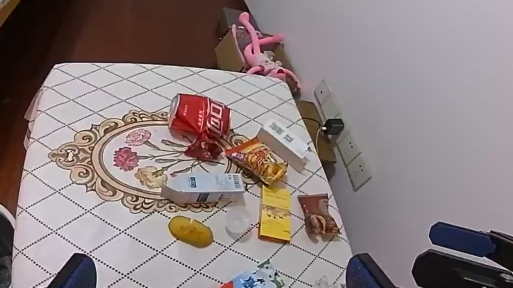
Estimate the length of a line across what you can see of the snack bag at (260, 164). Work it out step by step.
True size ≈ 10.4 cm
Opposite edges: (237, 145), (280, 180)
Size in pixels = √((280 - 237)² + (180 - 145)²) = 55 px
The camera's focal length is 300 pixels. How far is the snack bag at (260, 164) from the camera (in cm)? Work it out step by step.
Distance = focal length · true size / size in pixels = 300 · 10.4 / 55 = 56.7 cm
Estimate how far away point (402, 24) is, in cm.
71.2
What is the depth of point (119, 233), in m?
0.423
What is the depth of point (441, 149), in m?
0.626
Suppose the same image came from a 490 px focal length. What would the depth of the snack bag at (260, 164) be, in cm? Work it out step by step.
Distance = focal length · true size / size in pixels = 490 · 10.4 / 55 = 92.7 cm
